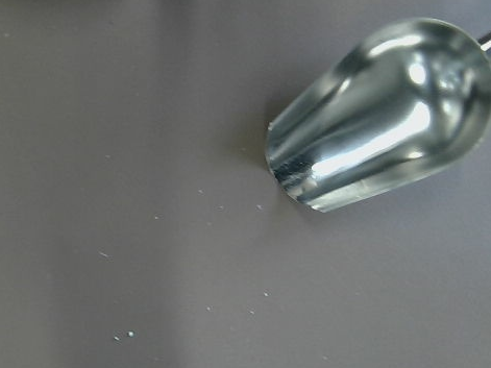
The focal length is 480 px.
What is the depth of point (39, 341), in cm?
35.4
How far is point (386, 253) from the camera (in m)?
0.34
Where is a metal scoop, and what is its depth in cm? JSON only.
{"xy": [403, 106], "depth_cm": 31.7}
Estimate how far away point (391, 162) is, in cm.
32.2
